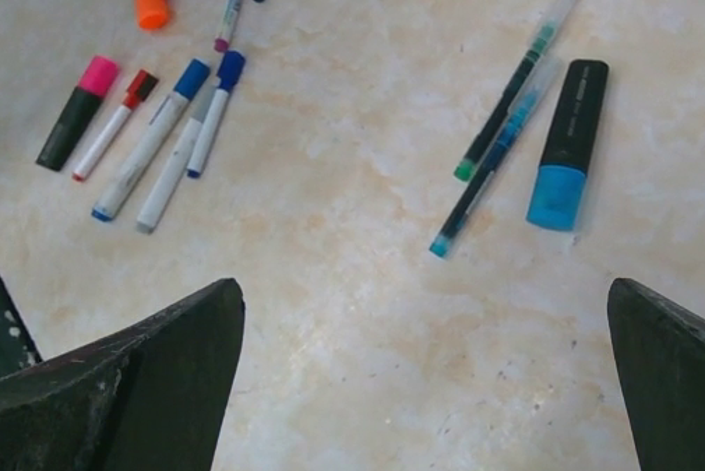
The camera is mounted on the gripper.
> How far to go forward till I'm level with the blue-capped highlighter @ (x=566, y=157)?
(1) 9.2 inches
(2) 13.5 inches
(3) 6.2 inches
(3) 6.2 inches
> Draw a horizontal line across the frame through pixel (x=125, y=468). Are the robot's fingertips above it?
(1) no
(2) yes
(2) yes
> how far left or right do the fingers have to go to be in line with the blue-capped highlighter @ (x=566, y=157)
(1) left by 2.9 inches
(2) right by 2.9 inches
(2) right by 2.9 inches
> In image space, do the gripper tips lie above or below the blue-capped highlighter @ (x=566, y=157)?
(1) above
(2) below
(2) below
